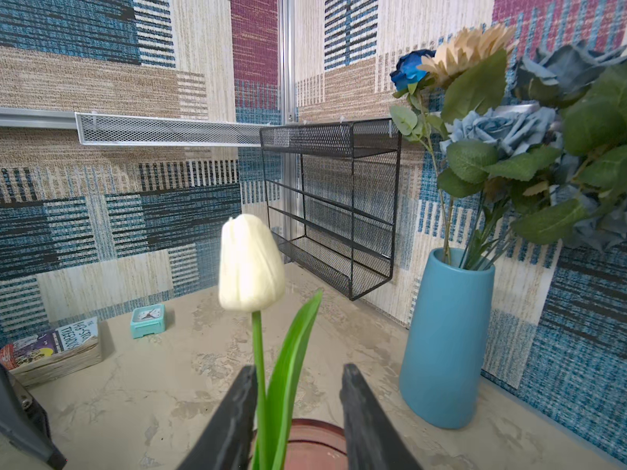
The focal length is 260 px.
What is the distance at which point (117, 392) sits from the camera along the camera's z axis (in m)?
0.398

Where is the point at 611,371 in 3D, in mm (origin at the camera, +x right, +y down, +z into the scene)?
(382, 164, 363)

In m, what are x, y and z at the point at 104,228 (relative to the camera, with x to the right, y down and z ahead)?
(-0.480, -0.013, 0.580)

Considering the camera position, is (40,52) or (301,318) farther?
(40,52)

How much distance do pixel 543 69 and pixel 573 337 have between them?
0.341 metres

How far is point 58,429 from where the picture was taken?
0.344 m

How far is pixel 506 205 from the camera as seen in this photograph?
12.72 inches

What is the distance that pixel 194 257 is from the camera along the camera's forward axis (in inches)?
28.53

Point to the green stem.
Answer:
(259,366)

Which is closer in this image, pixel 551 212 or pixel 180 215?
pixel 551 212

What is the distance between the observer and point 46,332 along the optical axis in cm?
48.2

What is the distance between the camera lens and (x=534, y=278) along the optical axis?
41.1 centimetres

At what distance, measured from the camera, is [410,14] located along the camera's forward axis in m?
0.463

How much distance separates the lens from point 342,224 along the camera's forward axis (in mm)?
707

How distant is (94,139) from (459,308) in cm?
65.0

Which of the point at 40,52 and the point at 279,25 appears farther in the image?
the point at 279,25

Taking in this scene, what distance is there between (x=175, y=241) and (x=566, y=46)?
0.752 meters

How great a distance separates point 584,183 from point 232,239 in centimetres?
26.5
